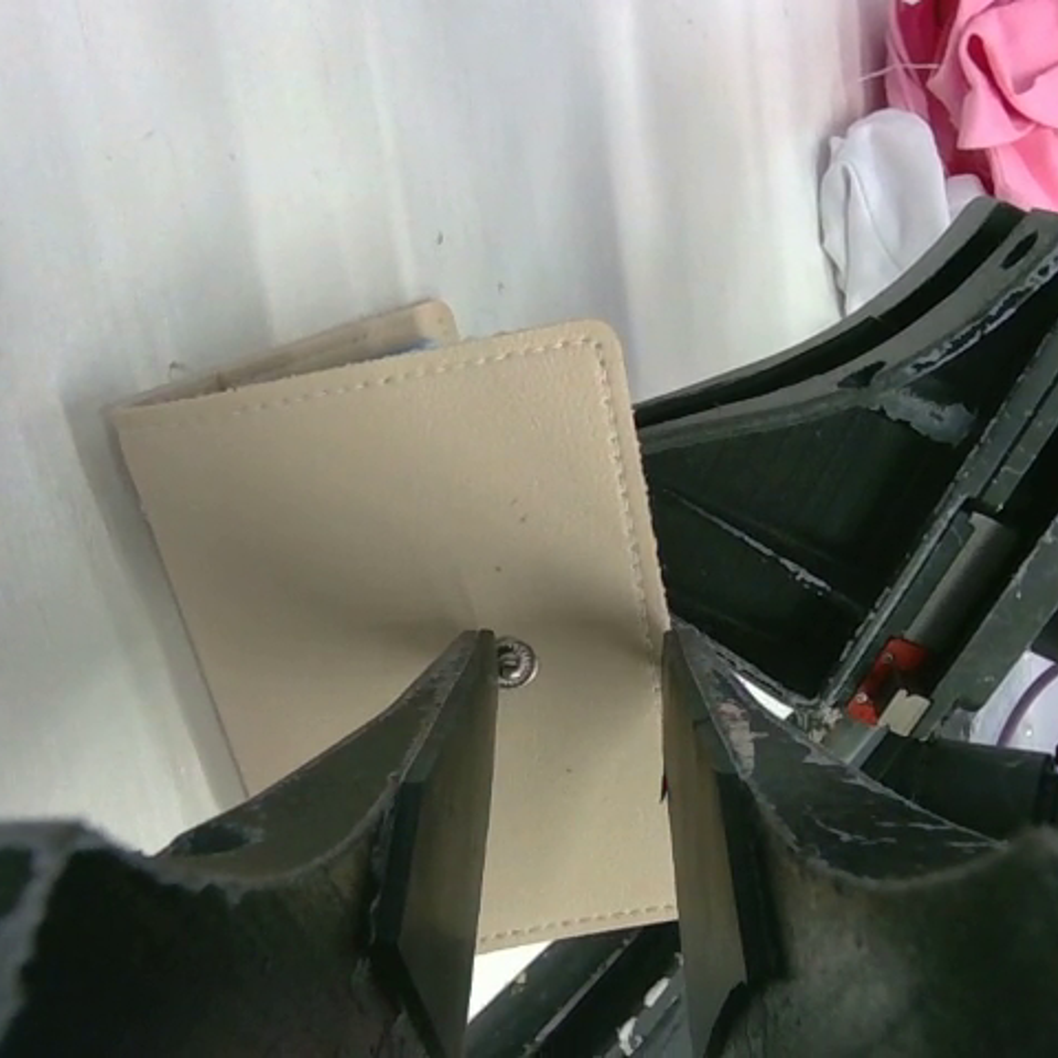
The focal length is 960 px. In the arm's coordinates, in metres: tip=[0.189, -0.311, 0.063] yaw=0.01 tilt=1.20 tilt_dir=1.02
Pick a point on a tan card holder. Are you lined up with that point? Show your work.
Tan card holder: at (391, 483)
Where the gripper would land, going straight down: (558, 649)
Offset right in the image: about -0.022 m
Offset up in the image: about 0.025 m
Image right, in the arm's axes = (cos(yaw), sin(yaw)) = (cos(0.01), sin(0.01)) = (1.000, 0.010)
Image up, in the arm's axes = (-sin(yaw), cos(yaw)) = (-0.010, 1.000)
Move = offset right * image right + offset up * image up = -0.022 * (1.000, 0.010) + 0.025 * (-0.010, 1.000) = (-0.022, 0.025) m
Target = tip + move = (0.189, -0.311) + (-0.022, 0.025) = (0.167, -0.286) m
Distance to move = sqrt((-0.022)^2 + 0.025^2) = 0.033 m
Lined up (within 0.02 m)? 0.033 >= 0.02, so no
